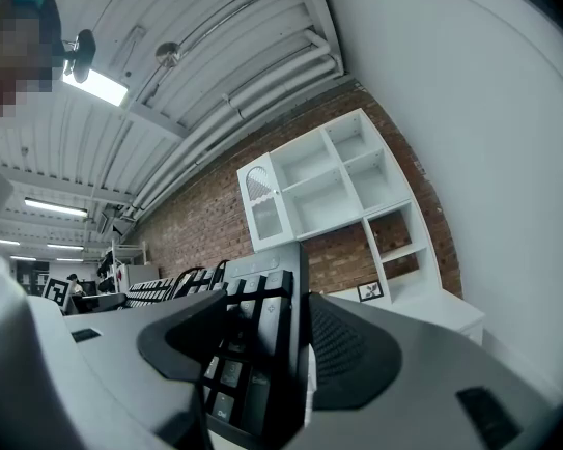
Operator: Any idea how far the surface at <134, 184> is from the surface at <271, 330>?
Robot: 336.6 centimeters
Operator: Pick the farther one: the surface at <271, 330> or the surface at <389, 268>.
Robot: The surface at <389, 268>
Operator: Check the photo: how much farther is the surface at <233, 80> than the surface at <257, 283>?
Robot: 106.9 centimeters
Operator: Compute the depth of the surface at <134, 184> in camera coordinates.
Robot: 206.8 centimeters
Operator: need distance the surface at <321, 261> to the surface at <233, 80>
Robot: 190.9 centimeters
